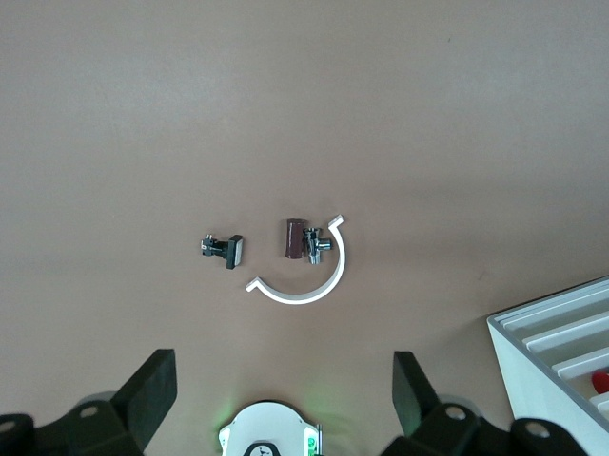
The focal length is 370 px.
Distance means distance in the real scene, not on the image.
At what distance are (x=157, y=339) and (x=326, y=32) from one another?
58.1 centimetres

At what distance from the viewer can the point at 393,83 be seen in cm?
55.1

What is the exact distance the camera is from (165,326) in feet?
2.139

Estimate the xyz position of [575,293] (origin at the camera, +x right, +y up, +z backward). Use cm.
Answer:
(46.1, -10.5, -62.9)

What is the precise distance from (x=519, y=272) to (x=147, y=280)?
2.102 ft

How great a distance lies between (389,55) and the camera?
0.541 metres

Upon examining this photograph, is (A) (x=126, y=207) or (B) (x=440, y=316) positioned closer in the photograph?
(A) (x=126, y=207)

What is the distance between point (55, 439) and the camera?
0.100 m

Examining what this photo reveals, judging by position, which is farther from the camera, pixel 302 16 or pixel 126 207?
pixel 126 207

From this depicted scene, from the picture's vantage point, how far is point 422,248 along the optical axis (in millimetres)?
621

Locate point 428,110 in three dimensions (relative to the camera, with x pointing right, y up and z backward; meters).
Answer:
(0.185, 0.186, -0.562)

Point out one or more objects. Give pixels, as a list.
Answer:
- button [599,381]

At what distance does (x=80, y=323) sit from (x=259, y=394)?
347mm

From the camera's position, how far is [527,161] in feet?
1.921

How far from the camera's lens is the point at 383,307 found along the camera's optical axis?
0.649m

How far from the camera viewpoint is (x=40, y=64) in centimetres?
53.7

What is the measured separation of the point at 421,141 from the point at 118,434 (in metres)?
0.565

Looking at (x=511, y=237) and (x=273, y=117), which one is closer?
(x=273, y=117)
